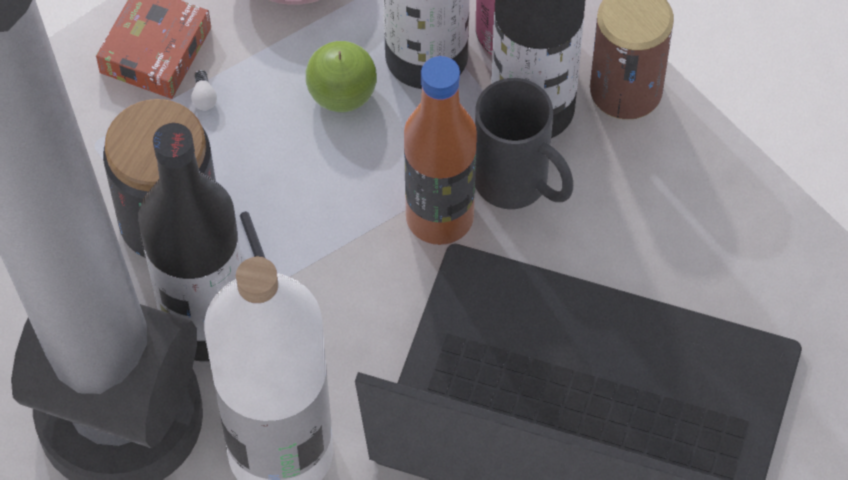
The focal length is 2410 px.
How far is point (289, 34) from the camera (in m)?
2.204
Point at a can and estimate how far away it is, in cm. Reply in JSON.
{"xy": [630, 56], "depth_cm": 206.4}
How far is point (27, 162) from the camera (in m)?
1.520
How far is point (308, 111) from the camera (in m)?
2.164
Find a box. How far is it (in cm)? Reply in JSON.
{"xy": [154, 44], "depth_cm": 216.3}
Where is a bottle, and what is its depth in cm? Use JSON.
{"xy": [270, 375], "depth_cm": 178.0}
